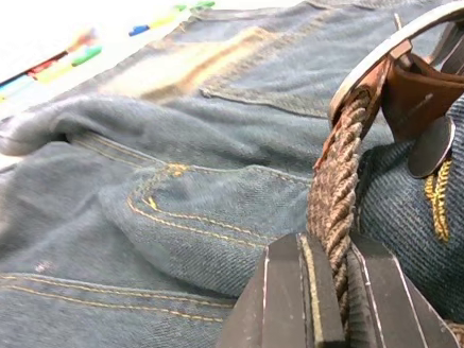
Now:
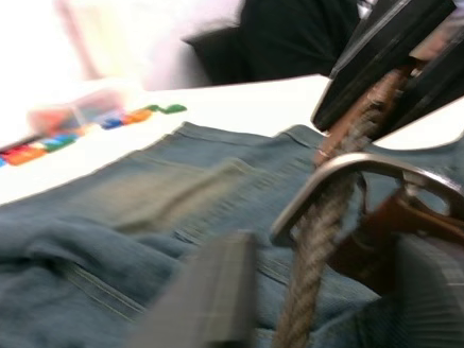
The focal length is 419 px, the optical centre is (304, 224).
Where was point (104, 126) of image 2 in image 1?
[131, 33]
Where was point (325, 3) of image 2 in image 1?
out of view
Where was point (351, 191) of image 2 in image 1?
moved
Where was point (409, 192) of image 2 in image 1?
on the gripper
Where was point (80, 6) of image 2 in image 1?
out of view
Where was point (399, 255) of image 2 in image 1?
on the gripper
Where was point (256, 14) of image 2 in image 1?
out of view
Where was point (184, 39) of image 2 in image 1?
out of view
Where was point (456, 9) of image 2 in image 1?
out of view
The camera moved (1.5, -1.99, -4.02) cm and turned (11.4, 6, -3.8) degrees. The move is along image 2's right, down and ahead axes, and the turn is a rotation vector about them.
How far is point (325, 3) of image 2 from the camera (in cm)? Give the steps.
In image 1: out of view, so can't triangulate
Depth by eye ≈ 84.3 cm
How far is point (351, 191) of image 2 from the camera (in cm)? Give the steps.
In image 1: it moved, so can't triangulate
Depth by eye ≈ 9.4 cm
